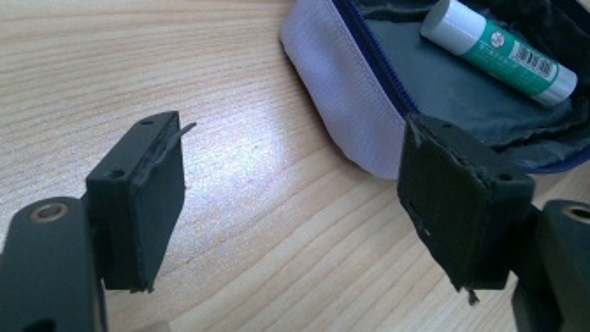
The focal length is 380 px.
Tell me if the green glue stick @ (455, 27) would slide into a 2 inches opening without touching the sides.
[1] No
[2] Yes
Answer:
2
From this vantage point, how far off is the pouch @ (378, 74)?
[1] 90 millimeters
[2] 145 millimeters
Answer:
2
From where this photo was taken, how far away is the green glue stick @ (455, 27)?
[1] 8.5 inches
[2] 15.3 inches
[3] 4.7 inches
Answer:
1
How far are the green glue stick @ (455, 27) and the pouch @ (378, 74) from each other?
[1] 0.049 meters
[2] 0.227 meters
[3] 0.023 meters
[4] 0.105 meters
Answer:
4
